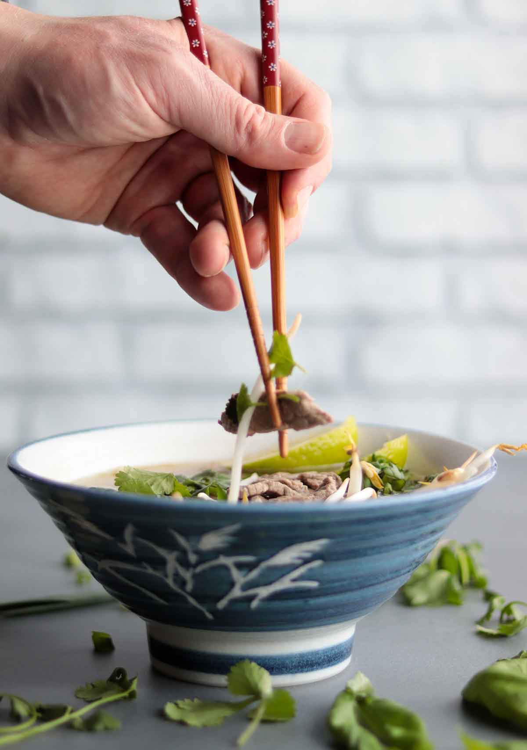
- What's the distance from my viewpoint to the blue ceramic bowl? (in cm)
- It's about 48.8 cm away.
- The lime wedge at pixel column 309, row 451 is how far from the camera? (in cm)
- Roughly 70.3 cm.
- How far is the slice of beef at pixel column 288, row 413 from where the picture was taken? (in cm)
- Somewhere near 53.3 cm.
